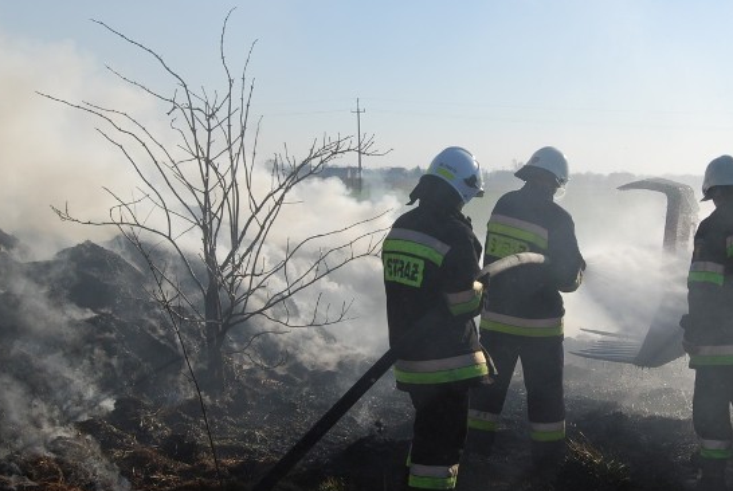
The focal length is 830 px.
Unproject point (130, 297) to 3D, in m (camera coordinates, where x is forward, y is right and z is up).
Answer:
(9.47, -2.63, -0.58)

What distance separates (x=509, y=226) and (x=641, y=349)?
3062 mm

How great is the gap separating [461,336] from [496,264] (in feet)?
1.86

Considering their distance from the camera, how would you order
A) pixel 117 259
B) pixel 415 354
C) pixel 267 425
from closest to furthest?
pixel 415 354 < pixel 267 425 < pixel 117 259

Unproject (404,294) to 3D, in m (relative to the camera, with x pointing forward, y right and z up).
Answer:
(4.84, 0.22, -0.28)

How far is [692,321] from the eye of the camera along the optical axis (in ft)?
19.1

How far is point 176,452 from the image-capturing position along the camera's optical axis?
6.43 metres

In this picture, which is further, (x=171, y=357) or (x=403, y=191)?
(x=403, y=191)

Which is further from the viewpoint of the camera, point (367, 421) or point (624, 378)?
point (624, 378)

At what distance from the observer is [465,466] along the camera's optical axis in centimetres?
618

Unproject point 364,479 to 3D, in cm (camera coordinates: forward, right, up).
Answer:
(587, -1, -164)

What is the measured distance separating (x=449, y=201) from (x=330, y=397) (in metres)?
4.06

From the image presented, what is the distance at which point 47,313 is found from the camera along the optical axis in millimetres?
8038

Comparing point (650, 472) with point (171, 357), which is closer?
point (650, 472)

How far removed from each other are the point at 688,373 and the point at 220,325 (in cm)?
677

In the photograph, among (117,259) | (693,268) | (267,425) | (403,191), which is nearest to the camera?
(693,268)

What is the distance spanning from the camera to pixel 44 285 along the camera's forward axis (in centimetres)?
927

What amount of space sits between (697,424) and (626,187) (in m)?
4.55

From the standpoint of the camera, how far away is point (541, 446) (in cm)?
614

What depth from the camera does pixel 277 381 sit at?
29.3ft

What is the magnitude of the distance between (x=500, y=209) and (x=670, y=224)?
218 inches

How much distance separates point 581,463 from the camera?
567 centimetres

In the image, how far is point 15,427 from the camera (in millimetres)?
6390
